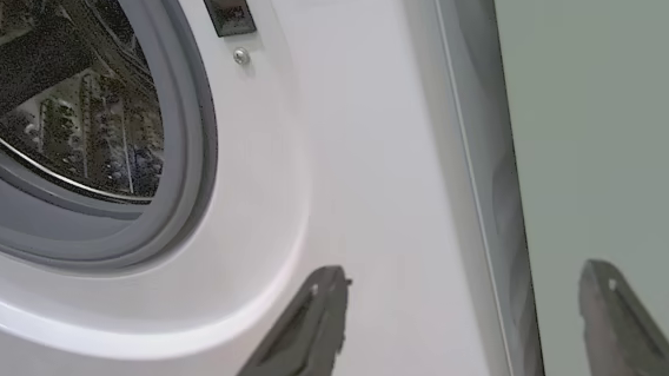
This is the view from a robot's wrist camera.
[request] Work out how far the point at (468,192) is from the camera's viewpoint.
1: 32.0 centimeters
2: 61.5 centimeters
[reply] 1: 32.0 centimeters
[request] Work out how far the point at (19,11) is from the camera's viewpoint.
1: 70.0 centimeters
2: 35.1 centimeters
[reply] 1: 70.0 centimeters
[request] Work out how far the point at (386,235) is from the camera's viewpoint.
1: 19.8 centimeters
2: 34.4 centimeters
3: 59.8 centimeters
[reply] 2: 34.4 centimeters
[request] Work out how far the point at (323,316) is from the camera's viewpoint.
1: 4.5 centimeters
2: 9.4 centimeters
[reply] 2: 9.4 centimeters
